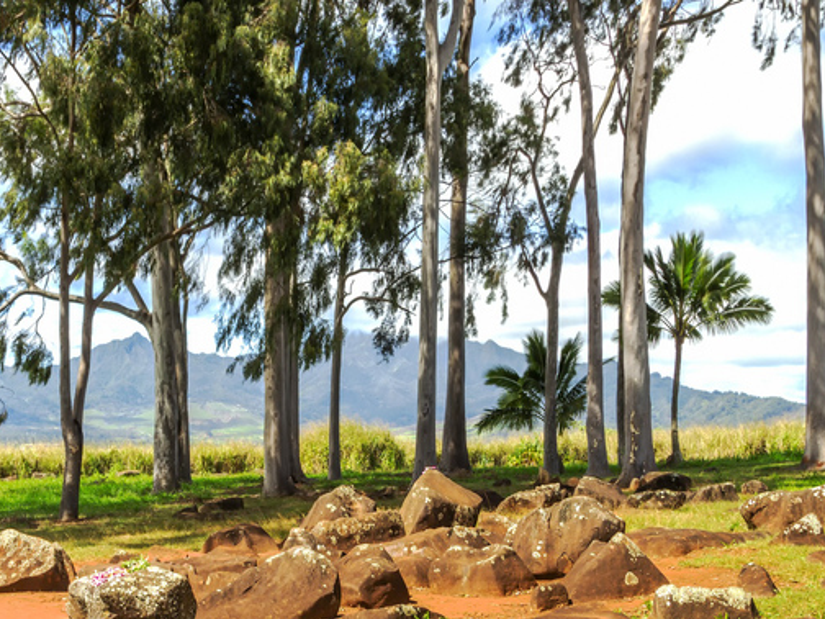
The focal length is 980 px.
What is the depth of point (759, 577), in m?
8.38
